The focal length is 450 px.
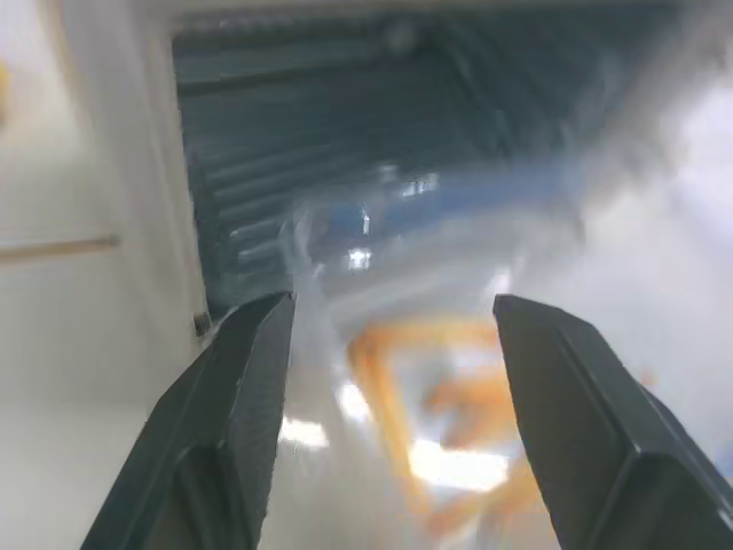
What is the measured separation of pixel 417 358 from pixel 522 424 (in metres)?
0.154

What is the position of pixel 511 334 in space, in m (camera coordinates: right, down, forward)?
(0.029, 0.012, 0.091)

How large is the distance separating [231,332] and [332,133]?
20.8 centimetres

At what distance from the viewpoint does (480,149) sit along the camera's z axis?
0.283 m

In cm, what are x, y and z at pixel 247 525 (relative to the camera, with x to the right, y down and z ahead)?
(-1.7, 3.6, 6.5)

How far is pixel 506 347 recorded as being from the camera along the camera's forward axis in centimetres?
9.5

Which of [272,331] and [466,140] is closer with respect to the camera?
[272,331]

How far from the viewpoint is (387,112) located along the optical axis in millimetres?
279

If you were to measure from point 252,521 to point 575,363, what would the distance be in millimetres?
54

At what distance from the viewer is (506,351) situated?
9.6cm

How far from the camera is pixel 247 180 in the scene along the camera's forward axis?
0.767 ft

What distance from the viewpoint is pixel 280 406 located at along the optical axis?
83 mm

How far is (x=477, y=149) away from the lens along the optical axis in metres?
0.283

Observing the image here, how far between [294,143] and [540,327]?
20.5cm

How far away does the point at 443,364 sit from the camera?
0.239 meters

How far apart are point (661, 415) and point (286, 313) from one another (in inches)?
2.56

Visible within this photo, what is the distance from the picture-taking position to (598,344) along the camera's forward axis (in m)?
0.072

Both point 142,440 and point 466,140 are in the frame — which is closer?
point 142,440

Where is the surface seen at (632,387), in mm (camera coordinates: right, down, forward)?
(38, 16, 64)
